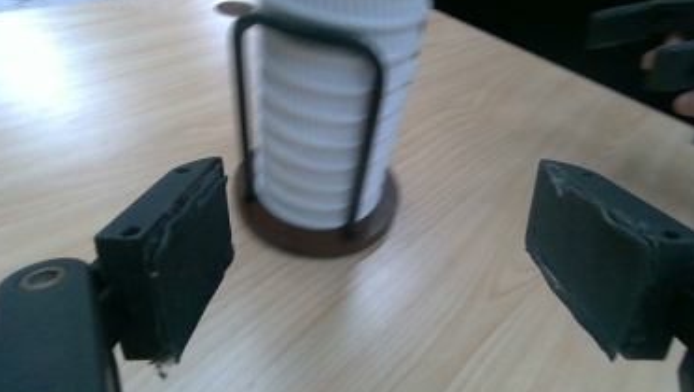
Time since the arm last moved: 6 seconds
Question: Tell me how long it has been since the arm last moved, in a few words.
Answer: 6 seconds

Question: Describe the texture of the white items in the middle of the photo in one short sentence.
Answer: They have fine ridges running around their sides.

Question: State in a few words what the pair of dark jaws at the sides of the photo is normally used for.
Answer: Gripping and holding objects

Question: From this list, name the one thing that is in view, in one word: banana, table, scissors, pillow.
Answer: Table

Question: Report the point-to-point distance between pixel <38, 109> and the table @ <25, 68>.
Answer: Around 6 cm.

